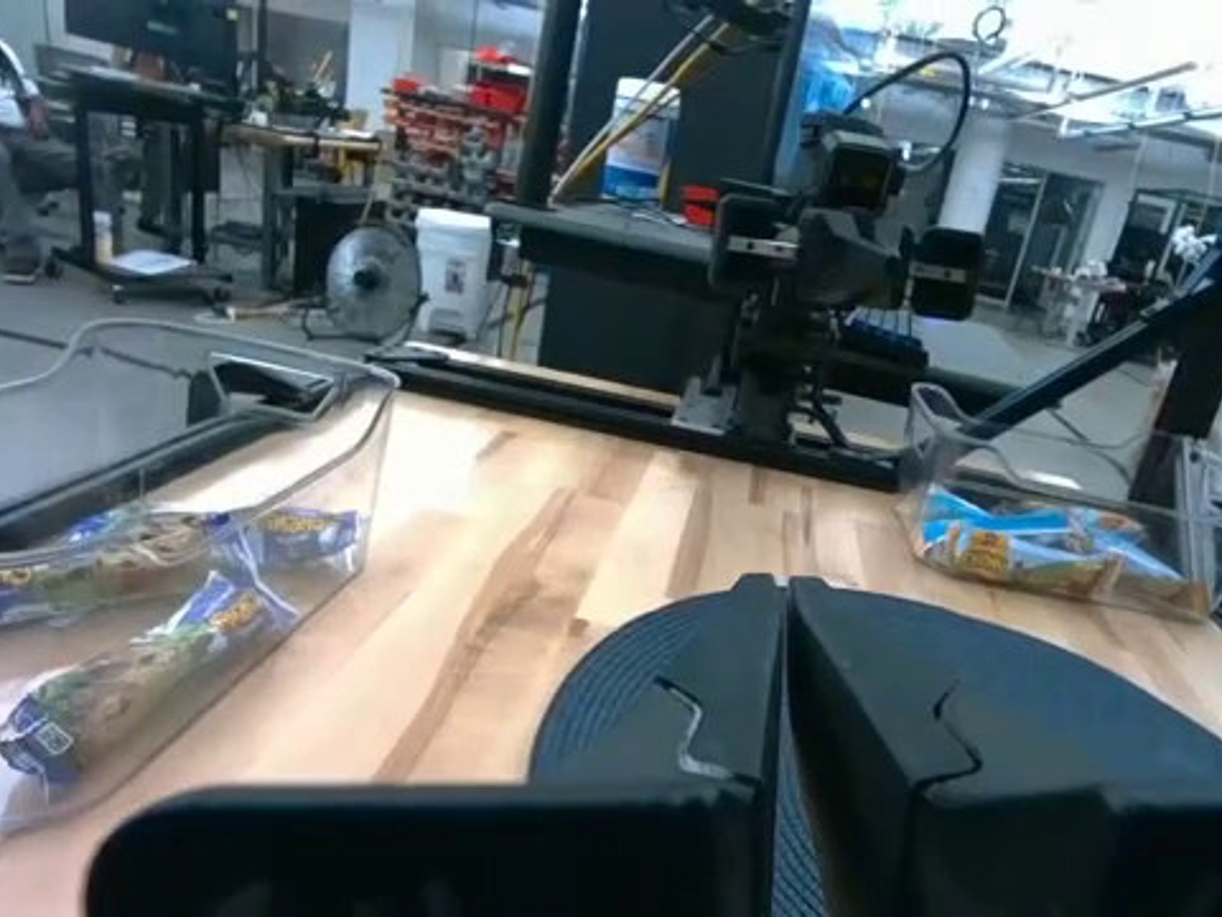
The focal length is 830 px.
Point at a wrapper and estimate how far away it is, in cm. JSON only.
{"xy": [85, 709], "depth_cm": 34.7}
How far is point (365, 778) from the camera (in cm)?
39.1
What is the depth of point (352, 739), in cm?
41.4
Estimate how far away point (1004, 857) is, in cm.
4.6
